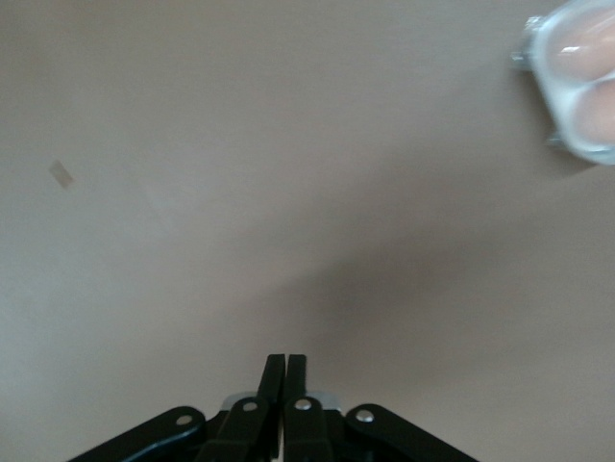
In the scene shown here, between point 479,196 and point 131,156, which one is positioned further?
point 131,156

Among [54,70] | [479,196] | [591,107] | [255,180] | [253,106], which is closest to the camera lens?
[591,107]

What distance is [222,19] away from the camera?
0.326 m

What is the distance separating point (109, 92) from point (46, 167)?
14.3 centimetres

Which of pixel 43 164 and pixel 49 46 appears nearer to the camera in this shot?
pixel 49 46

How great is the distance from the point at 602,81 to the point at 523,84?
0.052 m

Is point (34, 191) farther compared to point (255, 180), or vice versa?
point (34, 191)

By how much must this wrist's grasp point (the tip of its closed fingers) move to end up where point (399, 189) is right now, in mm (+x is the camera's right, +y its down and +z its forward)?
(89, -103, 166)

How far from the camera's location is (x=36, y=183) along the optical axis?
18.22 inches

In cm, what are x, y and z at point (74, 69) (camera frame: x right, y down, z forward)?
(-24.9, -17.4, 38.9)

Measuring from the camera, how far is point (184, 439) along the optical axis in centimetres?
10.3

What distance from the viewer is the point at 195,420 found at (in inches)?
4.30

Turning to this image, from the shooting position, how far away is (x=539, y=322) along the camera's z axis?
333 millimetres

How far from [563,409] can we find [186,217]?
1.401ft

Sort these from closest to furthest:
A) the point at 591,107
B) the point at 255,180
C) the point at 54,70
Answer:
the point at 591,107 → the point at 255,180 → the point at 54,70

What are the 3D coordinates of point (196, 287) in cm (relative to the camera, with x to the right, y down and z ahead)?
(-13.5, 6.2, 44.2)

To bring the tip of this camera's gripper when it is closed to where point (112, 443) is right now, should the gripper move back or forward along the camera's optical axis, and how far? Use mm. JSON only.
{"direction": "back", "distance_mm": 65}

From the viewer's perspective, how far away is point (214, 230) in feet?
1.332

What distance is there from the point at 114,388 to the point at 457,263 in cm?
52.6

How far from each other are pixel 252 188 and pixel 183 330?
221mm

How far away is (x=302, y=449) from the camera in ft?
0.294

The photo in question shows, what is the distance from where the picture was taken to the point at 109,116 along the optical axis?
1.300ft

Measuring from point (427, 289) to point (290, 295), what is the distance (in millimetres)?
143

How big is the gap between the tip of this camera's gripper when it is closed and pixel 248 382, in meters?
0.337

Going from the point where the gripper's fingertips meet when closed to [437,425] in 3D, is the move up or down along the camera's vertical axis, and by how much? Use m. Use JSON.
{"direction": "down", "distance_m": 0.147}

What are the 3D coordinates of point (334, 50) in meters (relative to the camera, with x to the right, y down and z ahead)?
(0.020, -0.153, 0.308)

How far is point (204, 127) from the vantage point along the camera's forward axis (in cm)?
36.8
